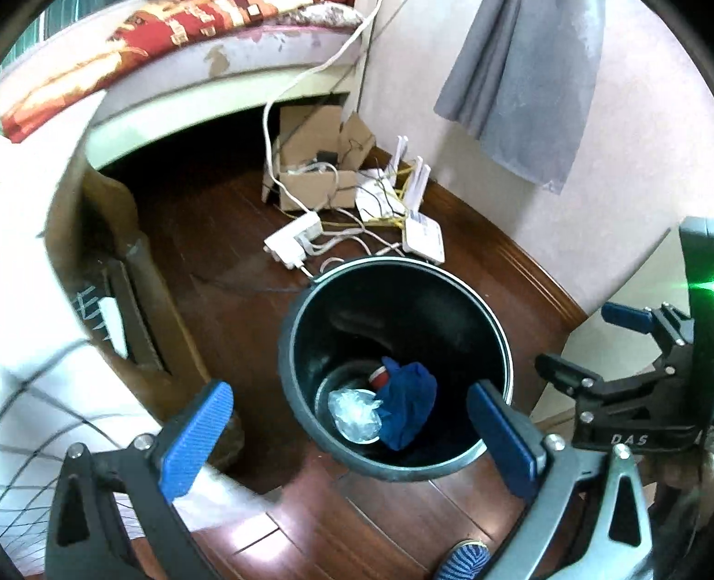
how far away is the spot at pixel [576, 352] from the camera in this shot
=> About 49.4 centimetres.
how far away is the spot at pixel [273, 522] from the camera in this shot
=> About 31.5 centimetres.
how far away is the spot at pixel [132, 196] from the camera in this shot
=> About 41.6 centimetres.
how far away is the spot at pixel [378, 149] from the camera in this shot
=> About 87.2 centimetres.
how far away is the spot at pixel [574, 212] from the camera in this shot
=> About 50.3 centimetres.
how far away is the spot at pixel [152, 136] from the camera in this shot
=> About 42.7 centimetres.
